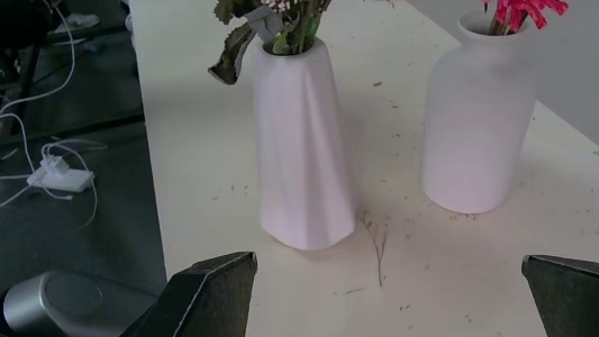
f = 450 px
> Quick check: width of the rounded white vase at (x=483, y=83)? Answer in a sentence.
The rounded white vase at (x=483, y=83) is approximately 7.1 centimeters in width.
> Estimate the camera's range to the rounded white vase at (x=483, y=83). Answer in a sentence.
From where the picture was taken, the rounded white vase at (x=483, y=83) is about 28.6 centimeters away.
